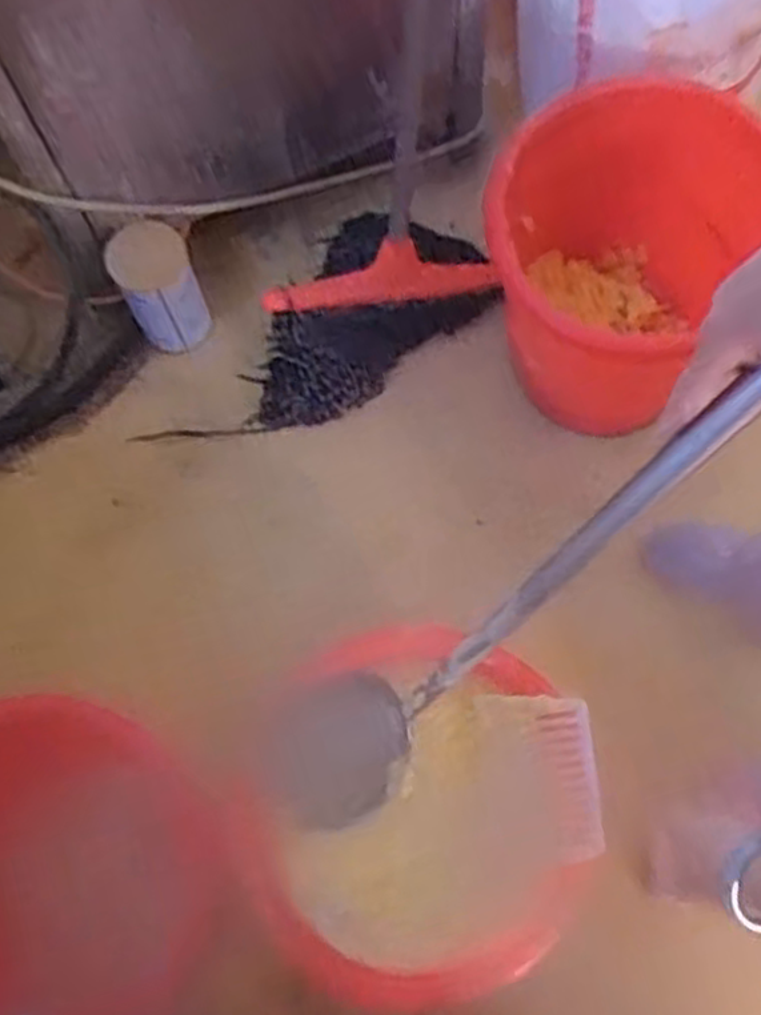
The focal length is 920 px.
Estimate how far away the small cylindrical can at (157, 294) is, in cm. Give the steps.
Endpoints: (127, 224), (198, 346)
True size ≈ 19.0 cm
Size in the image = √((198 − 127)² + (346 − 224)²) = 141 px
Depth = focal length × true size ÷ size in the image = 920 × 19.0 ÷ 141 = 124.0 cm
